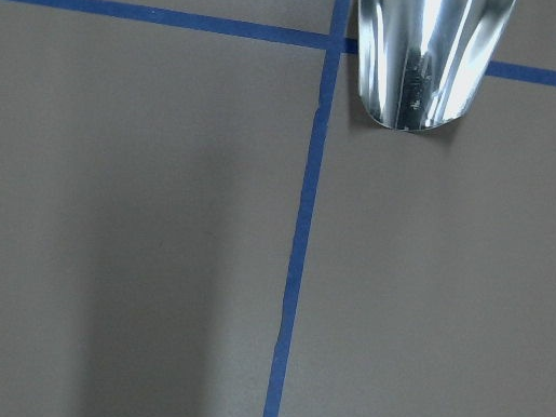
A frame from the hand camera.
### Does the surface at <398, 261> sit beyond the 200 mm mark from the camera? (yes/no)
yes

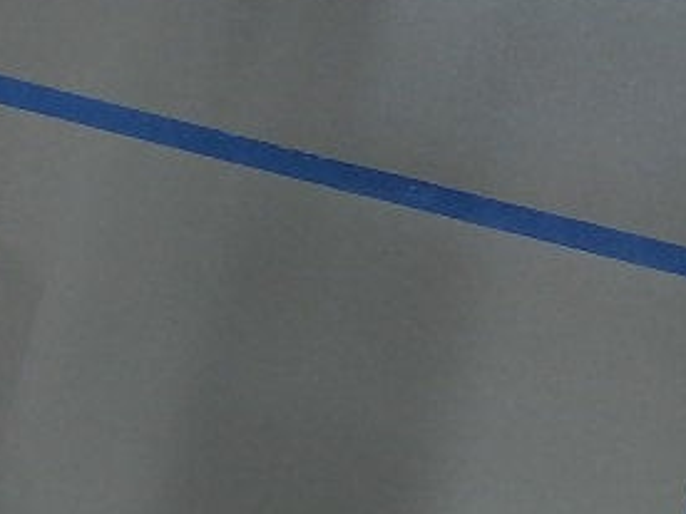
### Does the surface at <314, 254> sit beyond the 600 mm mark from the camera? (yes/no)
no

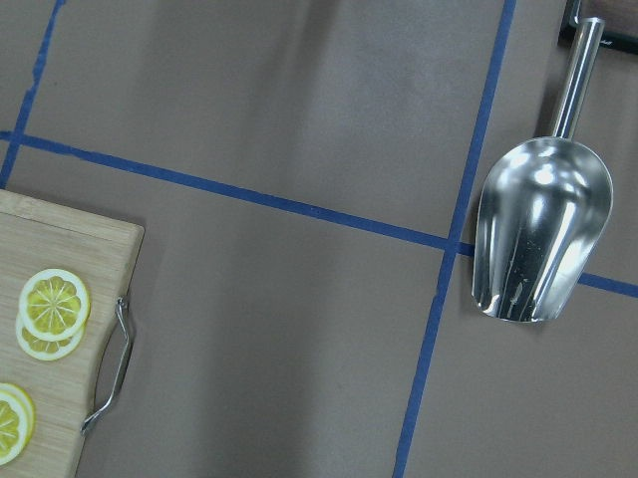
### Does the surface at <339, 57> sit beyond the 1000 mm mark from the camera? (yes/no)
no

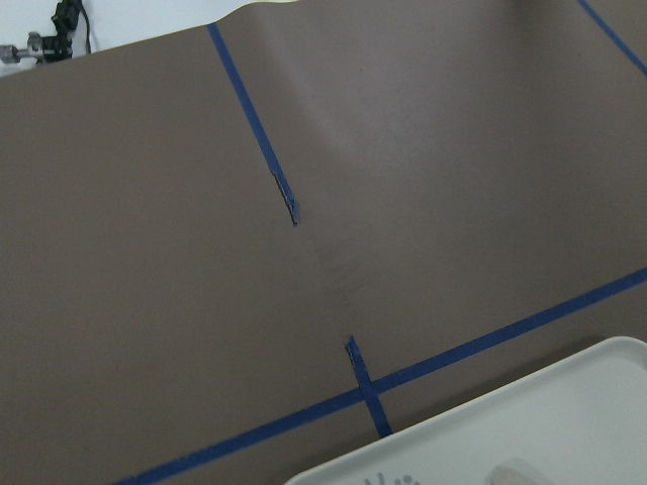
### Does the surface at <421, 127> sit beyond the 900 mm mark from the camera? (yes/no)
no

